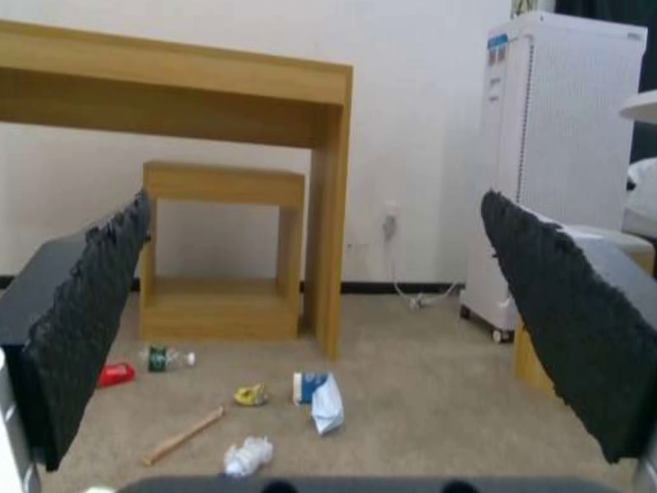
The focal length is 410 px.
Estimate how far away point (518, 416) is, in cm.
119.9
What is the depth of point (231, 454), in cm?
87.0
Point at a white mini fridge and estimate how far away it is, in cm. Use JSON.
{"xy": [554, 141], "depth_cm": 160.7}
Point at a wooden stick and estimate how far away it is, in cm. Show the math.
Pixel: (215, 415)
Edge pixels: (143, 463), (224, 408)
Apparent size = √((224 - 143)² + (463 - 408)²) = 98 px
Real size ≈ 23.4 cm
Depth = focal length · real size / apparent size = 410 · 23.4 / 98 = 97.9 cm
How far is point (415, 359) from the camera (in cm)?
147.8
